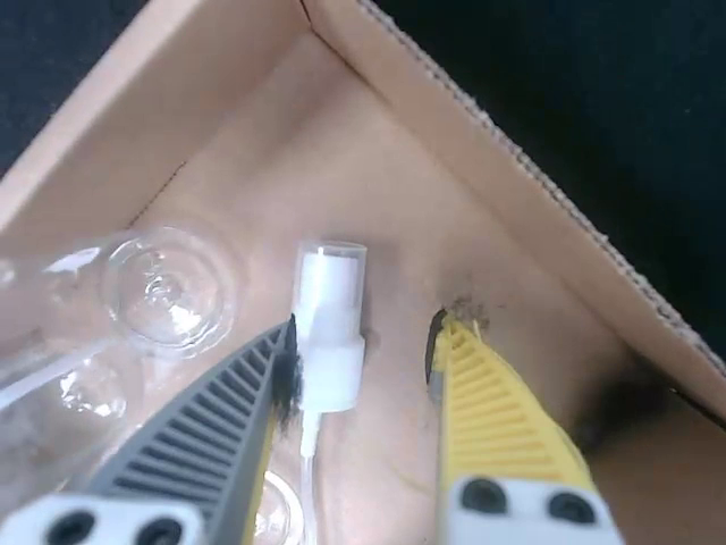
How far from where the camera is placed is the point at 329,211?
0.142 metres

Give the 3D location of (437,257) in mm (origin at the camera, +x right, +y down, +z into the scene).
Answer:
(24, -3, 141)

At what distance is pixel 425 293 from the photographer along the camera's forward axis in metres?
0.143

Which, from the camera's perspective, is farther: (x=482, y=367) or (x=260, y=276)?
(x=260, y=276)

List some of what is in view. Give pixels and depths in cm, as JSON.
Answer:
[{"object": "cardboard box", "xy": [511, 204], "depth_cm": 11.6}]

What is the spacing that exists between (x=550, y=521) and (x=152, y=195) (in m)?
0.123

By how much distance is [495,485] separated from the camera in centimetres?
8.0

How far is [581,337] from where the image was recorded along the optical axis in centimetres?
14.0

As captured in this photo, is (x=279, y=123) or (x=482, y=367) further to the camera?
(x=279, y=123)

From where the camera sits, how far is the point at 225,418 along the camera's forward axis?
0.097 meters

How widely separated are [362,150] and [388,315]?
0.046 meters

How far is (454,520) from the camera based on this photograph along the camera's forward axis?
73 millimetres

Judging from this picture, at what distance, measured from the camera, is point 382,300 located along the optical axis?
145 millimetres

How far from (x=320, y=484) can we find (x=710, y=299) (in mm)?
119

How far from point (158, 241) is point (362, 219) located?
2.31 inches

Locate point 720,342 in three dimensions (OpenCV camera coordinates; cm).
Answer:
(9.9, 2.0, 13.8)

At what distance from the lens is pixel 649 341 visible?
0.117 meters
